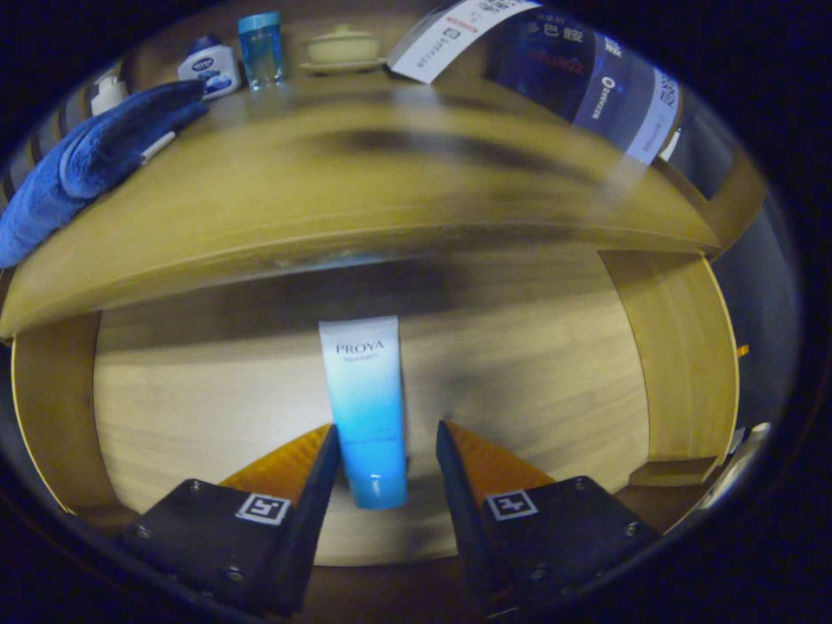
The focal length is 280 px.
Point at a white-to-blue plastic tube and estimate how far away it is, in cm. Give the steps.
Position in the image: (366, 407)
Edge pixels: (333, 417), (404, 411)
Size in pixels = sqrt((404 - 333)^2 + (417 - 411)^2) = 71 px
True size: about 3.9 cm
Depth = focal length * true size / size in pixels = 280 * 3.9 / 71 = 15.4 cm
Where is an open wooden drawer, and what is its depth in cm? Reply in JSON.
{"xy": [175, 407], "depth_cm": 15.4}
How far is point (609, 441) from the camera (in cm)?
15.4
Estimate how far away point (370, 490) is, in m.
0.131
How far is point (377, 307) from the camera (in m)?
0.186
